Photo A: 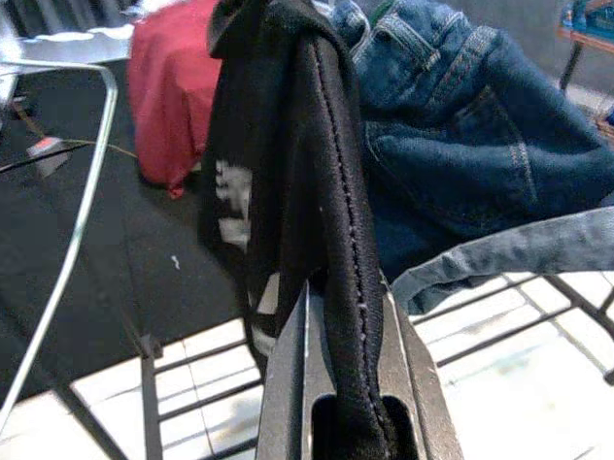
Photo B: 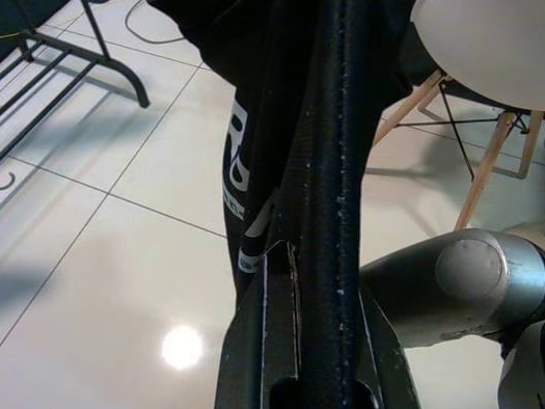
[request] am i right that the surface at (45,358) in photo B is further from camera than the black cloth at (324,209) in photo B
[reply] yes
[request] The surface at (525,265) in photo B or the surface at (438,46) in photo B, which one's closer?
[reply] the surface at (525,265) in photo B
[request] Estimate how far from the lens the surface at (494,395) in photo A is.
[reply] 85.6 cm
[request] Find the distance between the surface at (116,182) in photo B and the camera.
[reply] 109.8 cm
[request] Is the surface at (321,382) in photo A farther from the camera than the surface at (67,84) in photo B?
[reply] no
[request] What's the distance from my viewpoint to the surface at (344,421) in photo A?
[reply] 6.7 cm
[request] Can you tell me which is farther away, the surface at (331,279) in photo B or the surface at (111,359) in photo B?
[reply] the surface at (111,359) in photo B
